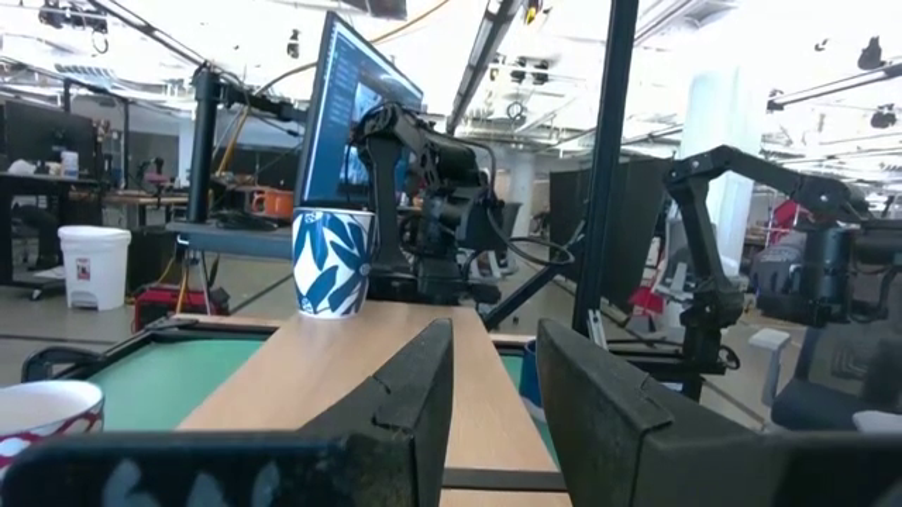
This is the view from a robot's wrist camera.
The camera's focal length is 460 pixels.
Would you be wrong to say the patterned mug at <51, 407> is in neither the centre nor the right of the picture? No
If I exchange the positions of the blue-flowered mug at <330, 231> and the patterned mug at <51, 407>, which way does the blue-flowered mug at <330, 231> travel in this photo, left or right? Left
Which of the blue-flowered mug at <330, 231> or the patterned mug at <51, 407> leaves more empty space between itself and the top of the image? The patterned mug
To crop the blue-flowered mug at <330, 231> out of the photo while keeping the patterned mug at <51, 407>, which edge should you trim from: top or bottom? Top
